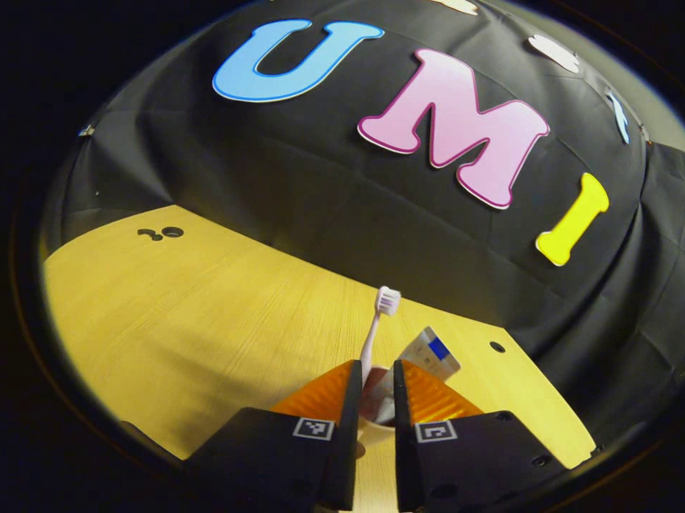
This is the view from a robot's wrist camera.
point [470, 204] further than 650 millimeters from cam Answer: no
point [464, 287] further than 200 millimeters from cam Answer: yes
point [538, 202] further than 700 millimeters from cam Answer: no
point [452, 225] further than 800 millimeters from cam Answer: no
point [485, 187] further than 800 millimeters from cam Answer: no
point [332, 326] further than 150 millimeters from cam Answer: yes
